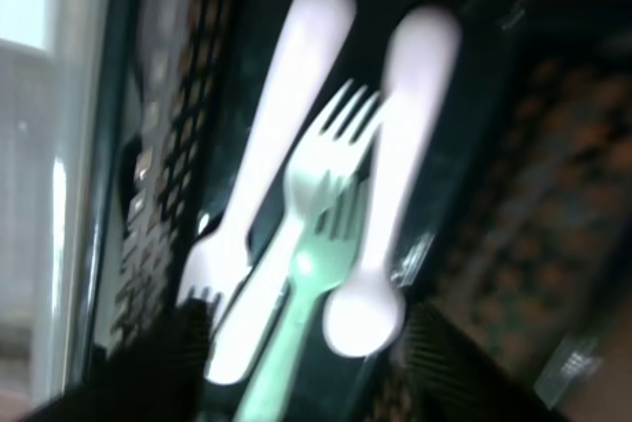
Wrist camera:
What is the separation between the fingertips and the mint-green fork near 321,262 (cm)? Number only.

9.5

How far must I push the gripper forward so the fingertips line up with the white plastic utensil near 364,305 (cm)? Number only.

8.6

How close are the fingertips to the white fork near 328,155, distance-wise (cm)? Number only.

9.0

hmm, the white plastic utensil near 364,305... left of my hand or right?

right

